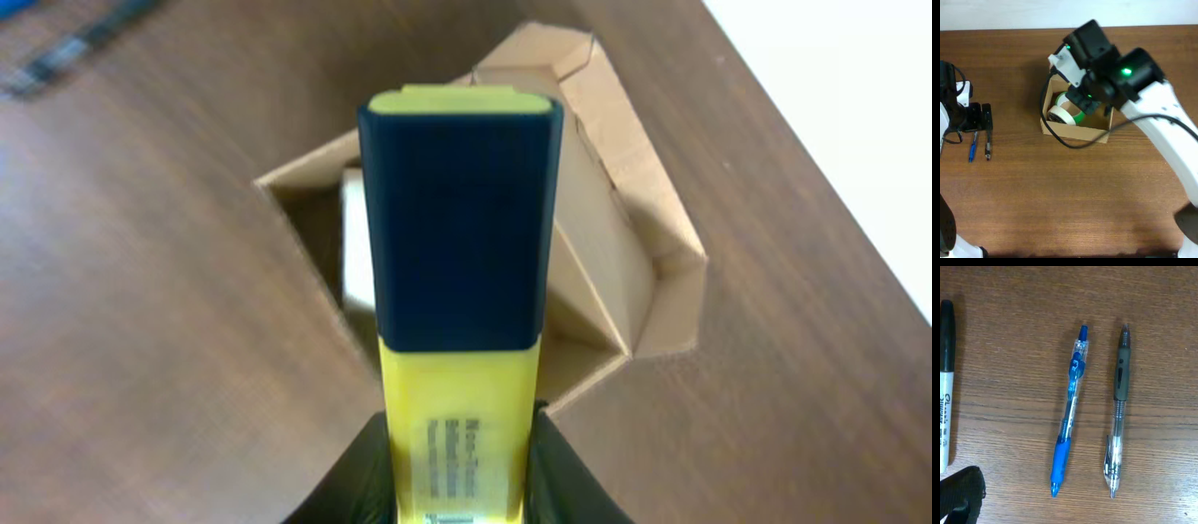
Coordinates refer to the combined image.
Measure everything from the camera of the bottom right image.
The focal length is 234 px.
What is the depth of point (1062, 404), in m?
0.190
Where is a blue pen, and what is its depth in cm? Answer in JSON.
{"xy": [1069, 409], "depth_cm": 18.1}
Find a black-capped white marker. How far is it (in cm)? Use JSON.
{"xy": [941, 389], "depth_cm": 17.2}
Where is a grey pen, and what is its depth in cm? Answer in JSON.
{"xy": [1115, 409], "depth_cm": 18.5}
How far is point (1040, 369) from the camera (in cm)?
18.3
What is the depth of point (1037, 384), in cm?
18.6
